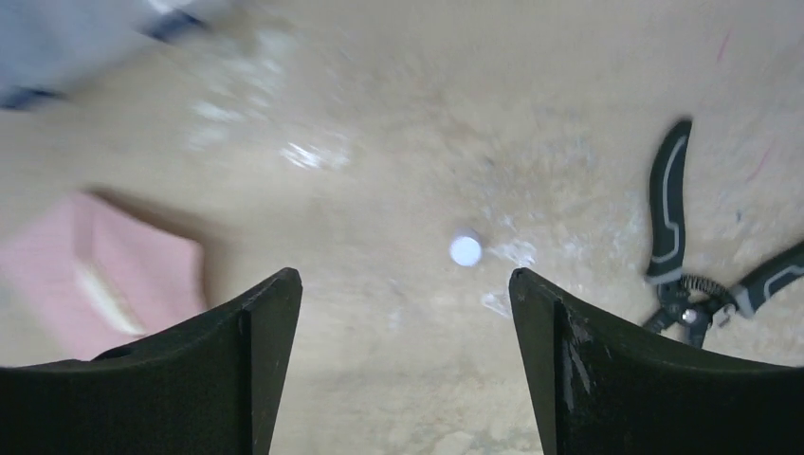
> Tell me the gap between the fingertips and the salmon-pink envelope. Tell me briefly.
It measures 30.3 cm.
